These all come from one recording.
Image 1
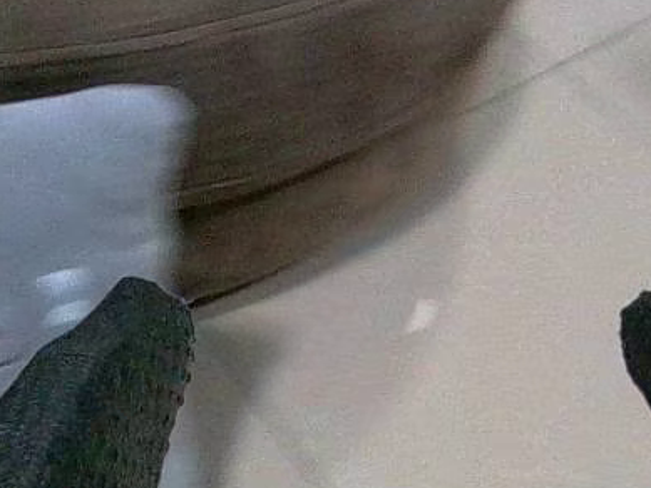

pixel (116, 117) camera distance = 30 centimeters
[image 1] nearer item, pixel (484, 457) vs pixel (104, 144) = pixel (104, 144)
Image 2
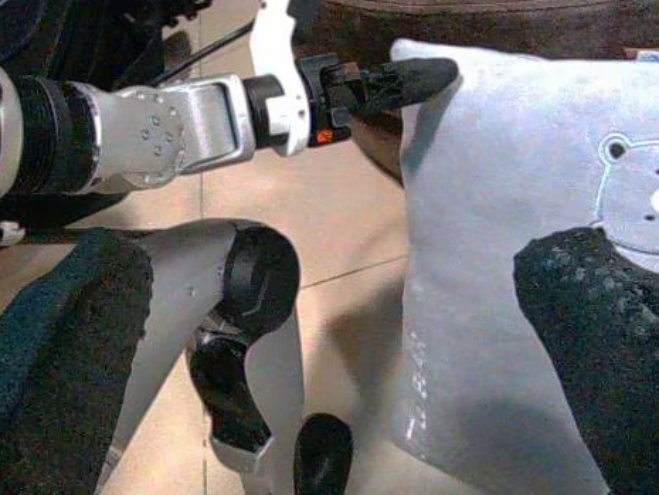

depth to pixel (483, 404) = 49 centimeters
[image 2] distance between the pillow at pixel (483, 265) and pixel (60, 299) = 36 centimeters
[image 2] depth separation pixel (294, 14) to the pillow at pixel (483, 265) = 6 centimeters
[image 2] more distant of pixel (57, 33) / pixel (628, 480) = pixel (57, 33)
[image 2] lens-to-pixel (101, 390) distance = 8 centimeters
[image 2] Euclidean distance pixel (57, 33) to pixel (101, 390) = 102 centimeters
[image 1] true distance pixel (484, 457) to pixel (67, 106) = 47 centimeters
